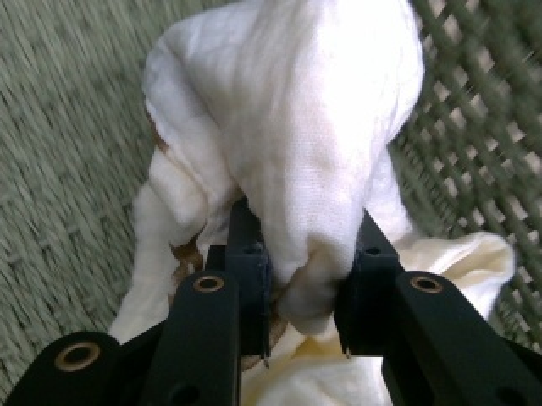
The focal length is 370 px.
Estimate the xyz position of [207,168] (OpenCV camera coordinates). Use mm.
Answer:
(-17, -9, 96)

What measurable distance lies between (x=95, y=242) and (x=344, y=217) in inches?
3.91

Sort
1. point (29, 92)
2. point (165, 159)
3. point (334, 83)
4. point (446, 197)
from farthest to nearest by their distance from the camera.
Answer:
point (446, 197), point (29, 92), point (165, 159), point (334, 83)

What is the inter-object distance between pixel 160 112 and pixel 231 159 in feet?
0.084

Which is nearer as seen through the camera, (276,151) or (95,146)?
(276,151)

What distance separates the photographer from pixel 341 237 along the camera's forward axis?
0.079 meters

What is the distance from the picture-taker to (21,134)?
0.442ft

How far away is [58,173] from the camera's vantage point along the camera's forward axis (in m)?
0.136

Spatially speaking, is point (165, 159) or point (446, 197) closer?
point (165, 159)

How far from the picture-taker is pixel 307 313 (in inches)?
3.56

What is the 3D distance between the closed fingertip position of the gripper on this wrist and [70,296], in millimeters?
85

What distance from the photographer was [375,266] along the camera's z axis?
0.257ft

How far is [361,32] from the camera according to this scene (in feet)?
0.261

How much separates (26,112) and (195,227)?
88mm

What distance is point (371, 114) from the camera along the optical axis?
8.1 cm

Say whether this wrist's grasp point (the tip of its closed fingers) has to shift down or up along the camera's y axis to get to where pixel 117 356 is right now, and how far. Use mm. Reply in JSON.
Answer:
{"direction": "down", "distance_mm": 16}

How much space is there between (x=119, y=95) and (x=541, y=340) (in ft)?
0.689

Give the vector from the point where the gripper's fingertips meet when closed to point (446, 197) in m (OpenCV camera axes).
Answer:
(0.073, -0.010, 0.056)

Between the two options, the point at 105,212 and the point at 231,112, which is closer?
the point at 231,112

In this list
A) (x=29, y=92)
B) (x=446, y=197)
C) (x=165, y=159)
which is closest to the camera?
(x=165, y=159)

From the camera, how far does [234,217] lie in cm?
9.2

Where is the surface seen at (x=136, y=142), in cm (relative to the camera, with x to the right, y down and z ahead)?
(-5.3, -2.4, 14.4)

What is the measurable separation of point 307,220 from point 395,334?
0.029m

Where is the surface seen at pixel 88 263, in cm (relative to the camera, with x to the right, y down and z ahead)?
(-6.7, 2.2, 13.4)

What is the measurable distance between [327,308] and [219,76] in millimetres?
61

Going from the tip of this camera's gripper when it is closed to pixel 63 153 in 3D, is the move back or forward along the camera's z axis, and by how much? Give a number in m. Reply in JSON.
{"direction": "forward", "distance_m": 0.023}

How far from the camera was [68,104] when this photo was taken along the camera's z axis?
0.140m
